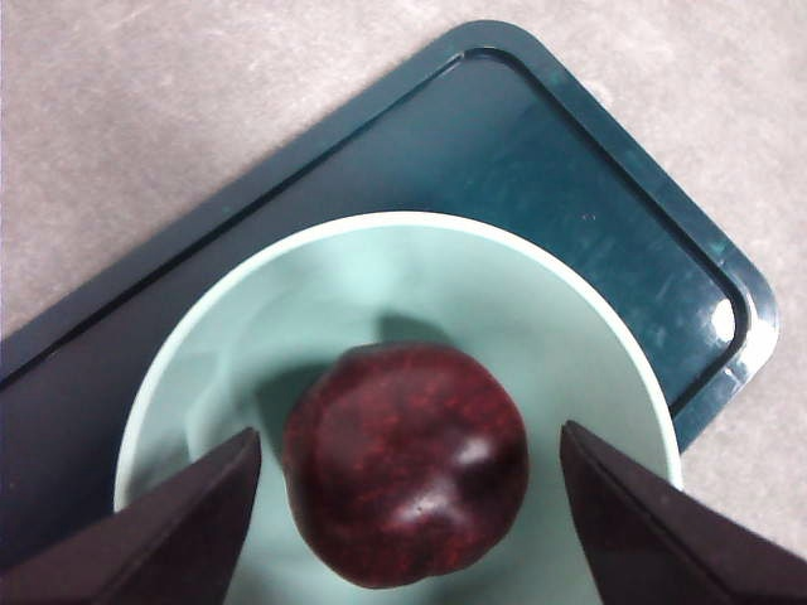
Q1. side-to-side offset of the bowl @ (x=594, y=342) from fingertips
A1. For the bowl: 44 mm right.

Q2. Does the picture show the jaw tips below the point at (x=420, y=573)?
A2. No.

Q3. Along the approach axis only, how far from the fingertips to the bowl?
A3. Estimated 25 mm.

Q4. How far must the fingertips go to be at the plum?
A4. roughly 6 mm

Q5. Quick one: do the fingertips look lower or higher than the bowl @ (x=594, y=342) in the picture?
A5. In the picture, the fingertips appear lower than the bowl @ (x=594, y=342).

